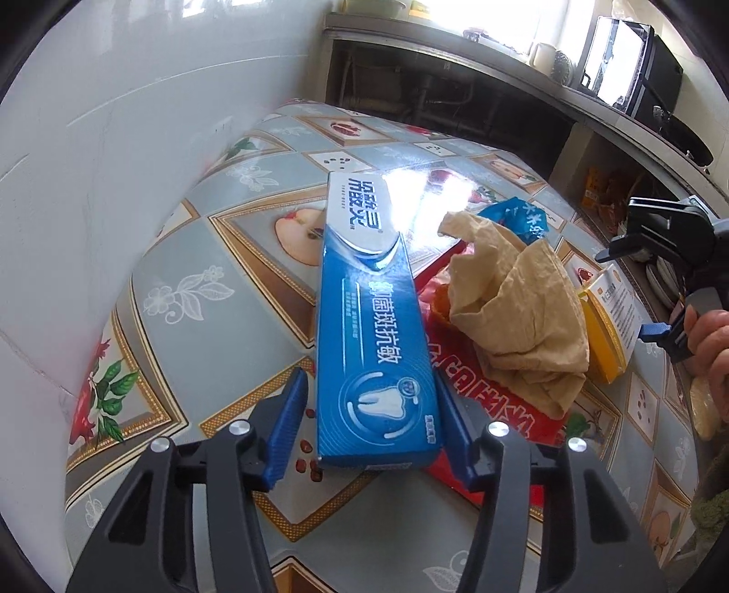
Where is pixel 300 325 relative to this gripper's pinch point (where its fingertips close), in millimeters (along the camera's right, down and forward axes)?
(-35, -25, 21)

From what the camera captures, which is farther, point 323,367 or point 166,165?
point 166,165

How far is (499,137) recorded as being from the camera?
1114mm

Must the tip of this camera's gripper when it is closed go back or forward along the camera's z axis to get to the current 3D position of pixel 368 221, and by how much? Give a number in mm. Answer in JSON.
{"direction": "forward", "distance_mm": 28}

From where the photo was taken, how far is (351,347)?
109 mm

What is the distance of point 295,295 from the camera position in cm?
16.4

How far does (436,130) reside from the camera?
1.15 metres

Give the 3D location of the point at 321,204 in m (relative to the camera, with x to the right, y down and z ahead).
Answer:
(-0.037, -0.089, 0.229)

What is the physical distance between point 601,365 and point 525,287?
0.09 metres

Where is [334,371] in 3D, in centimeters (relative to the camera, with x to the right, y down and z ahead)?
(-1.1, 2.4, 10.2)

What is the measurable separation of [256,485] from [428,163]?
39.9cm

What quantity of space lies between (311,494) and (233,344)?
84 millimetres

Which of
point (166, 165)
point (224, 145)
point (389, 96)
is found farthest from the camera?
point (389, 96)

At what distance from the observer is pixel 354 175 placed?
18.9cm

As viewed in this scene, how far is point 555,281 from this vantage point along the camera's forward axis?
131mm

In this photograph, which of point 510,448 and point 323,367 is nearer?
point 510,448

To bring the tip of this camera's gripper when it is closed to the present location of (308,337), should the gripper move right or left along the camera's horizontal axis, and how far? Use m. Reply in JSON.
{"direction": "left", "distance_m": 0.030}

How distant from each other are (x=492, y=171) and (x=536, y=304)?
36.4 centimetres

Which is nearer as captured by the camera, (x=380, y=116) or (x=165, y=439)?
(x=165, y=439)

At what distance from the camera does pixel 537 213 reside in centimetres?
14.3

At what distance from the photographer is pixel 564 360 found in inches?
4.72

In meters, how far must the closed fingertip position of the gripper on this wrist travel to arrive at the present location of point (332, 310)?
0.04

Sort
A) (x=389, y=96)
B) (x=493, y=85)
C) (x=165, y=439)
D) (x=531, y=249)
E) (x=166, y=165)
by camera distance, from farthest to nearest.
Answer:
(x=389, y=96)
(x=493, y=85)
(x=166, y=165)
(x=531, y=249)
(x=165, y=439)

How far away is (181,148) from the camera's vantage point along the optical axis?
204 mm

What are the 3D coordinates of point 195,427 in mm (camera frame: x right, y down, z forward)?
(-78, 55, 104)

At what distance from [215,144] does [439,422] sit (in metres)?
0.37

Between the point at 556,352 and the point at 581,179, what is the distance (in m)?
1.08
